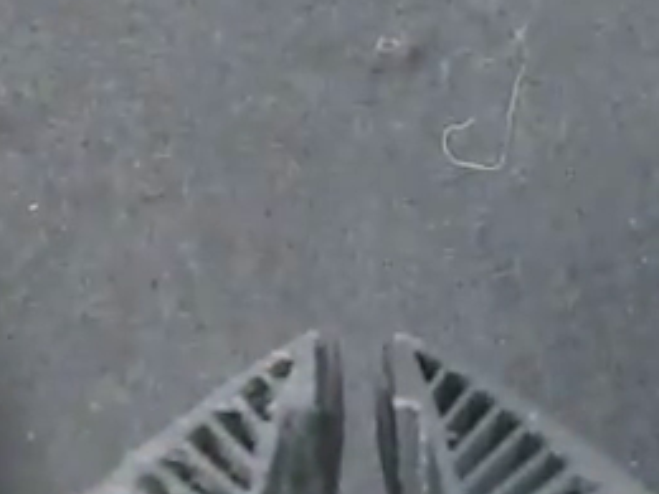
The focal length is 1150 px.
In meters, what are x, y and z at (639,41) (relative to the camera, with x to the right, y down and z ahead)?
(0.050, -0.033, 0.180)

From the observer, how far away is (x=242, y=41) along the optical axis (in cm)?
19.6

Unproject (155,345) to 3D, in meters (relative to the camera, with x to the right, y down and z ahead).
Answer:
(-0.027, 0.015, 0.185)

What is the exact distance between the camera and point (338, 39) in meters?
0.192

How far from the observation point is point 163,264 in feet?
0.618

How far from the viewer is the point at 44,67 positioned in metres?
0.203

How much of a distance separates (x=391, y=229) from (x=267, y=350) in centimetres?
2.7

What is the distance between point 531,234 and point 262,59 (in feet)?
0.179

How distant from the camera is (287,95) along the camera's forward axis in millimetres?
191

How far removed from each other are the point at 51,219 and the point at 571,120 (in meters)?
0.086

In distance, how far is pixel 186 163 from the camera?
0.192 meters

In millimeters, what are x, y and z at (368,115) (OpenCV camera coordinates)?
(6, -21, 187)

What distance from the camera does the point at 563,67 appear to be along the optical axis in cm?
18.2

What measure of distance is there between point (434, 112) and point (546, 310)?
0.037 meters

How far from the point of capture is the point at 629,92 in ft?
0.584

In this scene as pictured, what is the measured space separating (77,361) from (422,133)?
65mm

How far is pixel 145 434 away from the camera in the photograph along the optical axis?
0.595 ft
